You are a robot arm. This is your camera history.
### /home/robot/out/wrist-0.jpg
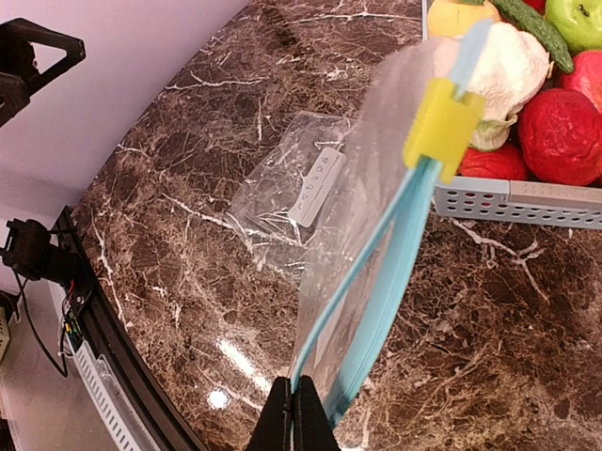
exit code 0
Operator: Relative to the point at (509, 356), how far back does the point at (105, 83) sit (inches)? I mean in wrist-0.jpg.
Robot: 14.1 in
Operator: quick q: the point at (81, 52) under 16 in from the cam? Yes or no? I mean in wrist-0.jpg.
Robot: Yes
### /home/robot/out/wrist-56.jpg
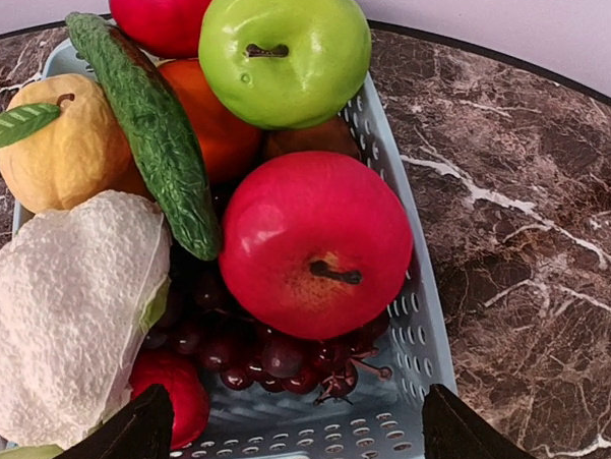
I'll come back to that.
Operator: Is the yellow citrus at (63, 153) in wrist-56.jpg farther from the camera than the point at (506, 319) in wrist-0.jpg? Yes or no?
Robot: No
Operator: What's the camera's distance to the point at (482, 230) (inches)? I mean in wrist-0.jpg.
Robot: 10.2 in
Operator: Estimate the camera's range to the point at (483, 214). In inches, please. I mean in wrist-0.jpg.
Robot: 9.7 in
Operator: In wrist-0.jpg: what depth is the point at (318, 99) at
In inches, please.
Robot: 16.0 in
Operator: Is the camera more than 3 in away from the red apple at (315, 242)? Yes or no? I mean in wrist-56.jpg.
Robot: Yes
